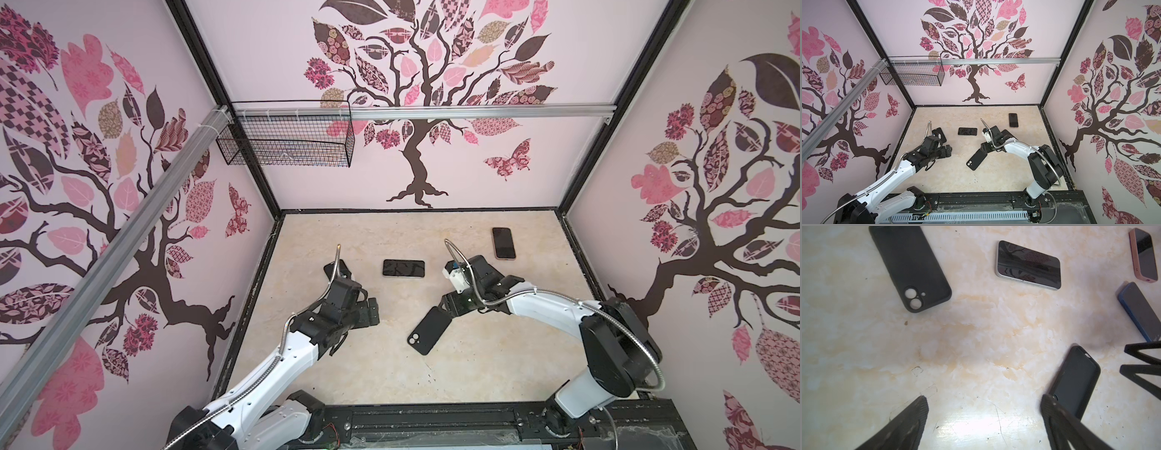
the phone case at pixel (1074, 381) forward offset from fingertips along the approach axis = 11.2 centimetres.
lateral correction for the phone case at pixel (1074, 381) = Right.
